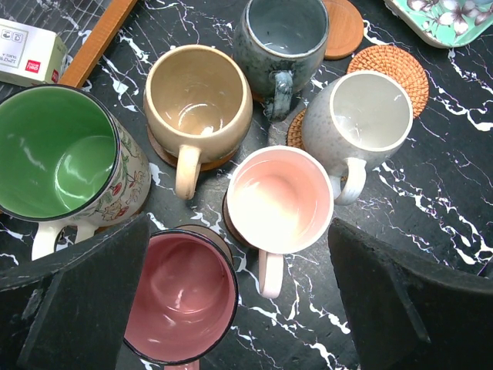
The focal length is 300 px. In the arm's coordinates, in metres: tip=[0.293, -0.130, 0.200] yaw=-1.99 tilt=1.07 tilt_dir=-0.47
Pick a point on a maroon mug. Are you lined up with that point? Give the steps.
Maroon mug: pixel (186, 302)
Going straight down, the gripper lands at: (223, 237)
Offset right in the image ≈ -0.037 m
Offset up in the image ≈ -0.067 m
Image right, in the arm's axes = (cos(yaw), sin(yaw)) = (cos(-1.99), sin(-1.99)) = (-0.407, -0.913)
Image up, in the arm's axes = (-sin(yaw), cos(yaw)) = (0.913, -0.407)
Move = offset right × image right + offset up × image up = -0.037 × (-0.407, -0.913) + (-0.067) × (0.913, -0.407) = (-0.046, 0.061) m
Target = tip + move = (0.293, -0.130) + (-0.046, 0.061) = (0.247, -0.069) m
Length of the move = √((-0.046)² + 0.061²) = 0.076 m
Lined up (within 0.02 m)? 0.076 ≥ 0.02, so no
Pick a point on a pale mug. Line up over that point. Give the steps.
Pale mug: pixel (358, 119)
Going straight down, the gripper lands at: (223, 237)
Offset right in the image ≈ 0.141 m
Offset up in the image ≈ 0.124 m
Image right, in the arm's axes = (cos(yaw), sin(yaw)) = (cos(-1.99), sin(-1.99)) = (-0.407, -0.913)
Image up, in the arm's axes = (-sin(yaw), cos(yaw)) = (0.913, -0.407)
Move = offset right × image right + offset up × image up = 0.141 × (-0.407, -0.913) + 0.124 × (0.913, -0.407) = (0.056, -0.179) m
Target = tip + move = (0.293, -0.130) + (0.056, -0.179) = (0.349, -0.309) m
Length of the move = √(0.056² + (-0.179)²) = 0.188 m
Lined up to begin with (within 0.02 m)? 0.188 ≥ 0.02, so no
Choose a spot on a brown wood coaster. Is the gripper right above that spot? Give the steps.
Brown wood coaster: pixel (344, 17)
Going straight down, the gripper lands at: (223, 237)
Offset right in the image ≈ 0.149 m
Offset up in the image ≈ 0.278 m
Image right, in the arm's axes = (cos(yaw), sin(yaw)) = (cos(-1.99), sin(-1.99)) = (-0.407, -0.913)
Image up, in the arm's axes = (-sin(yaw), cos(yaw)) = (0.913, -0.407)
Move = offset right × image right + offset up × image up = 0.149 × (-0.407, -0.913) + 0.278 × (0.913, -0.407) = (0.193, -0.249) m
Target = tip + move = (0.293, -0.130) + (0.193, -0.249) = (0.486, -0.379) m
Length of the move = √(0.193² + (-0.249)²) = 0.315 m
Lined up (within 0.02 m)? 0.315 ≥ 0.02, so no
